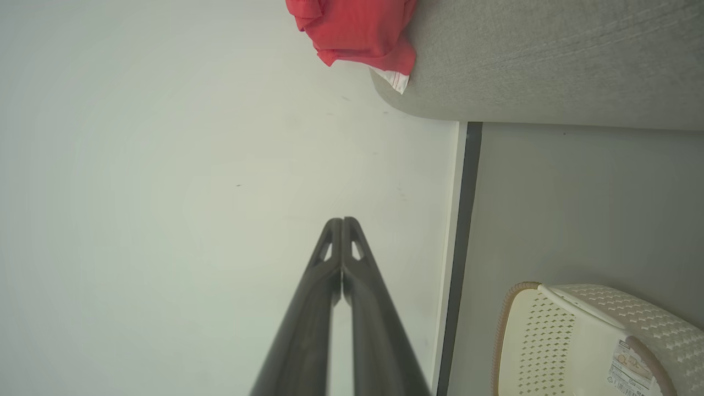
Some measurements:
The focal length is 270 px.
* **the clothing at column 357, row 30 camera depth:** 9.6 in
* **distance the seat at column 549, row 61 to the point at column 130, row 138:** 27.0 in
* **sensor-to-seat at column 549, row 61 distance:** 6.2 in
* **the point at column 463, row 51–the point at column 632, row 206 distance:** 14.4 in
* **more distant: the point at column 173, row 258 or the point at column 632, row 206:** The point at column 173, row 258
